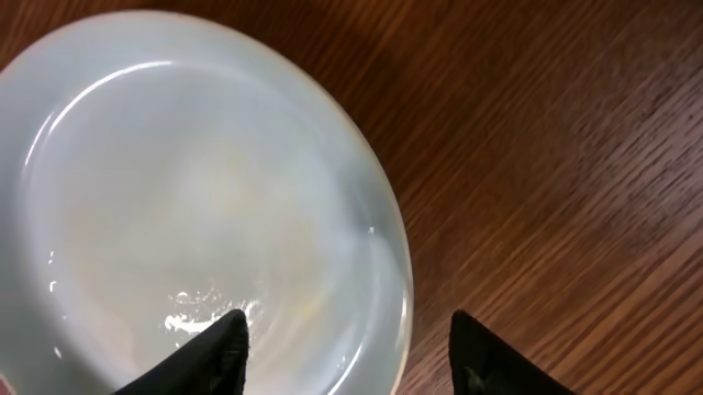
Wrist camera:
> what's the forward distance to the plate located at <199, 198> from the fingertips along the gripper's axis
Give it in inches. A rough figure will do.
2 inches
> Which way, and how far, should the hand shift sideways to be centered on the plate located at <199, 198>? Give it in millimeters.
left: 59 millimeters
